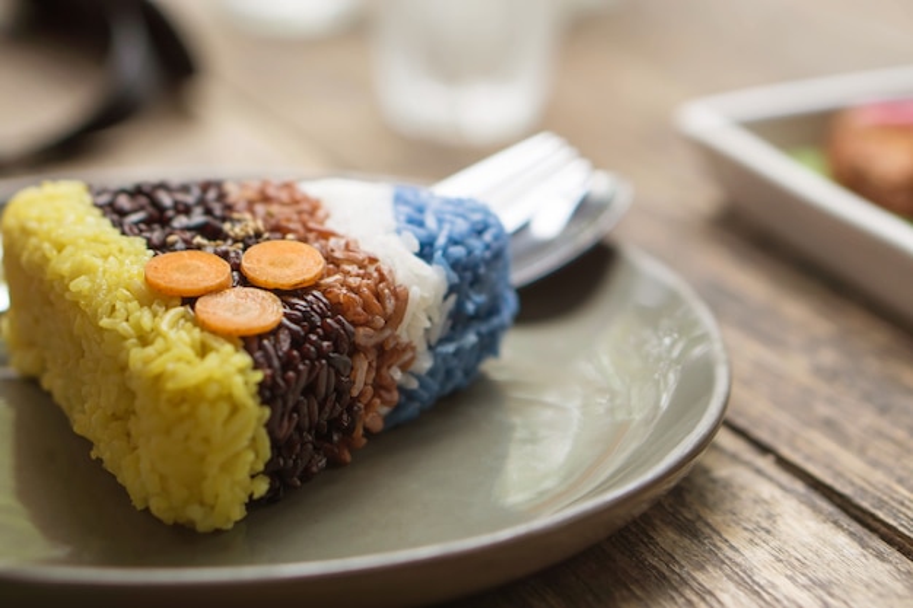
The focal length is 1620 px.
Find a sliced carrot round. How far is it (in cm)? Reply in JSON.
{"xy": [239, 311], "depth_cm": 39.5}
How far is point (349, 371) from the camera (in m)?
0.41
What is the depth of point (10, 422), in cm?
43.1
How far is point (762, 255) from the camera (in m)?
0.56
